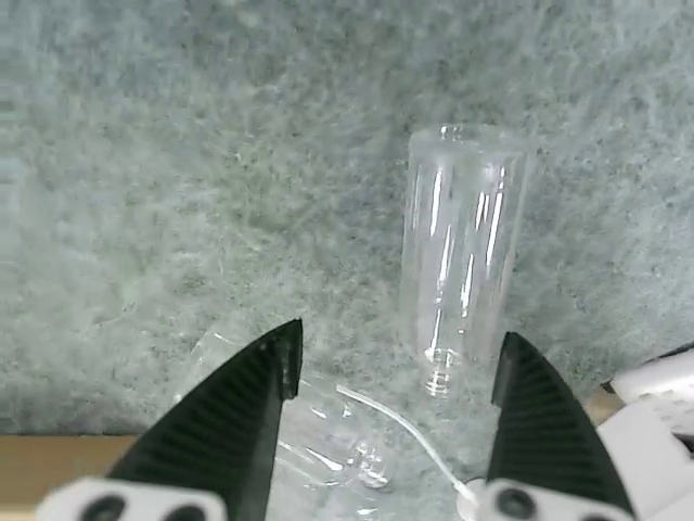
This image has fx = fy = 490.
The spot at pixel x=115, y=361 lies at roughly 9.8 inches from the camera.
The distance from the camera to the spot at pixel x=29, y=78 is 7.4 inches.
The estimated depth of the spot at pixel x=306, y=214 from the camera is 8.3 inches.
distance from the spot at pixel x=390, y=384 to the spot at pixel x=306, y=214 is roughly 3.9 inches
The distance from the camera to the spot at pixel x=29, y=414 is 10.5 inches.
The nearer to the camera, of the spot at pixel x=390, y=384 and the spot at pixel x=429, y=76, is the spot at pixel x=429, y=76.
From where the picture was taken, the spot at pixel x=136, y=138 is about 7.8 inches away.
Going straight from the spot at pixel x=115, y=361 to the spot at pixel x=136, y=138 covers 4.6 inches.
